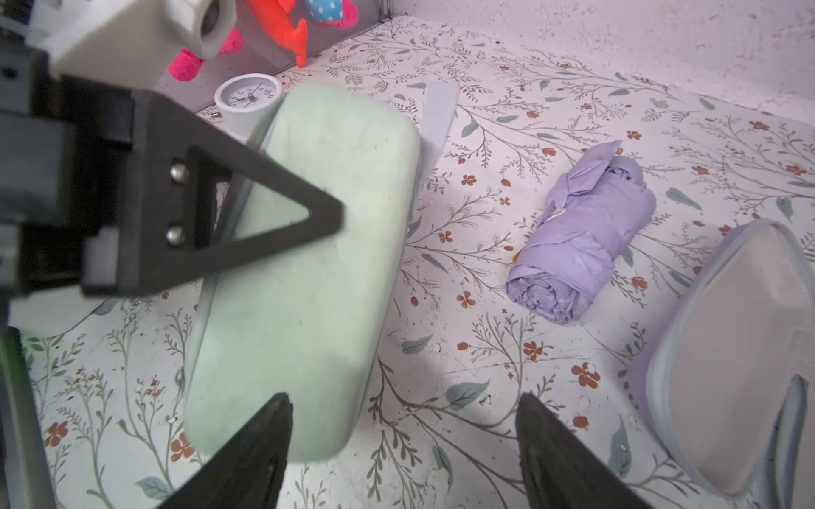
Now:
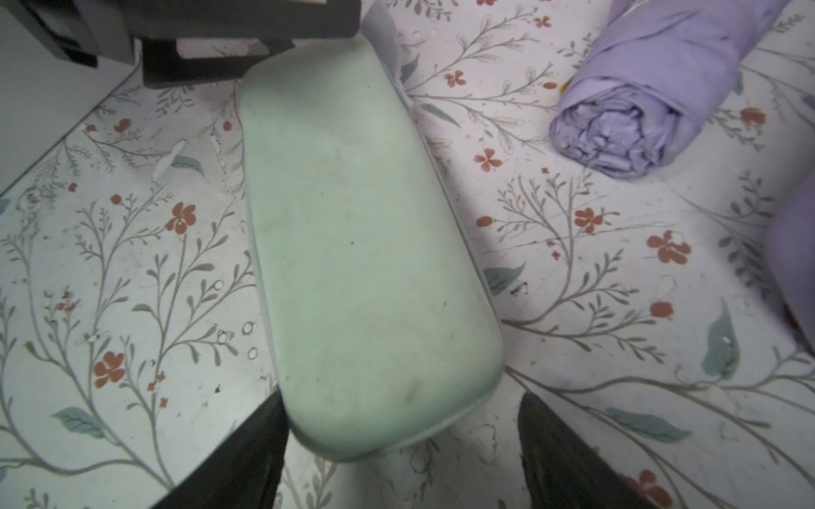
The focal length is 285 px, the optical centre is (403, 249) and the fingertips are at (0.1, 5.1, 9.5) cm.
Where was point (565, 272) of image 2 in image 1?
[516, 389]
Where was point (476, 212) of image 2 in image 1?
[457, 338]
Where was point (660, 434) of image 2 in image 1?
out of view
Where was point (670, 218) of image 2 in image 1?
[586, 353]
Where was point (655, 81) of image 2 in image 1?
[560, 272]
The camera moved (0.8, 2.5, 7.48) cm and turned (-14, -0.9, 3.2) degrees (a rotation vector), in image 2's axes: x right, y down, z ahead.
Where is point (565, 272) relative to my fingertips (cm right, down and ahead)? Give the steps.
Same point in image 1: (516, 389)
Lens distortion: small
With the camera's turn undone = (516, 389) rotated by (14, 0.9, -3.2) degrees = (517, 305)
Shift in x = 517 - 565 = -48 px
Pixels from centre = 517 - 403 = 114 px
Depth = (focal length * move right - pixels from centre * move ahead) / shift = (285 * 0.8 - 114 * 7.48) / (-48) = (228 - 852.72) / (-48) = -624.72 / (-48) = 13.0 cm
Right of the camera = (x - centre x) * depth / focal length = (565 - 403) * 13.0 / 285 = 7.4 cm
Down from the camera = (y - centre y) * depth / focal length = (272 - 249) * 13.0 / 285 = 1.0 cm
Offset = (right, down, depth) - fingertips = (7.4, 1.0, 13.0) - (0.1, 5.1, 9.5) = (7.3, -4.1, 3.5) cm
Between the fingers? no
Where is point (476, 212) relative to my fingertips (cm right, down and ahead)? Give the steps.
Same point in image 1: (457, 338)
Lens distortion: small, but non-square pixels can throw off triangulation
Depth ~ 15.0 cm
Right of the camera ~ 3.8 cm
Down from the camera ~ -1.8 cm
Offset = (right, down, depth) - fingertips = (3.8, -1.8, 15.0) - (0.1, 5.1, 9.5) = (3.7, -6.9, 5.5) cm
Between the fingers? no
